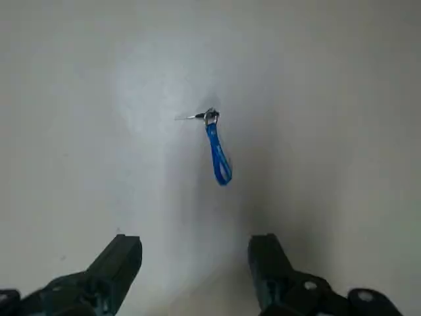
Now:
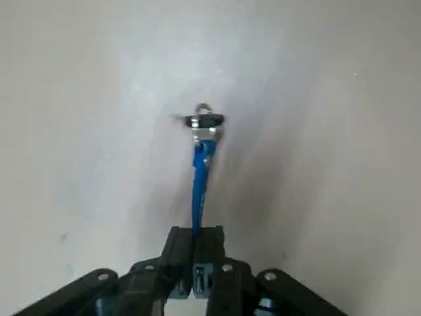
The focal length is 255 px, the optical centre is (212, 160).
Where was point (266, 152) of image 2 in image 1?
[227, 143]
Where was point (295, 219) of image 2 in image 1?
[253, 176]
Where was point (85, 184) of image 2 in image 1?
[132, 186]
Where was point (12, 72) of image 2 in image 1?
[78, 135]
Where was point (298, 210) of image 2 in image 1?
[253, 170]
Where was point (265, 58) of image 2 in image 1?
[212, 93]
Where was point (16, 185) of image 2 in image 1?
[94, 196]
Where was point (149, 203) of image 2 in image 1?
[170, 187]
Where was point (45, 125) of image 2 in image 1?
[102, 159]
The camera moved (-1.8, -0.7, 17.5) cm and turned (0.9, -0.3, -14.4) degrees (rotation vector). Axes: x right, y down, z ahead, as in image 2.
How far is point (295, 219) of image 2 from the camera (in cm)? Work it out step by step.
Match in image 1: (253, 176)
Lens distortion: small
With the camera's turn undone = (253, 176) rotated by (-0.9, 0.3, 14.4) degrees = (249, 190)
Disparity in x = 249 - 295 = -46 px
Pixels from centre = 249 - 212 = 37 px
Depth = (focal length * move right - pixels from centre * move ahead) / disparity = (255 * (-1.8) - 37 * 17.5) / (-46) = (-459 - 647.5) / (-46) = -1106.5 / (-46) = 24.1 cm
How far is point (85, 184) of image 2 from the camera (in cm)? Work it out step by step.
Match in image 1: (132, 186)
Lens distortion: small
With the camera's turn undone = (132, 186) rotated by (-0.9, 0.3, 14.4) degrees = (129, 169)
Disparity in x = 129 - 85 = 44 px
Pixels from centre = 129 - 212 = -83 px
Depth = (focal length * move right - pixels from centre * move ahead) / disparity = (255 * (-1.8) - (-83) * 17.5) / 44 = (-459 - (-1452.5)) / 44 = 993.5 / 44 = 22.6 cm
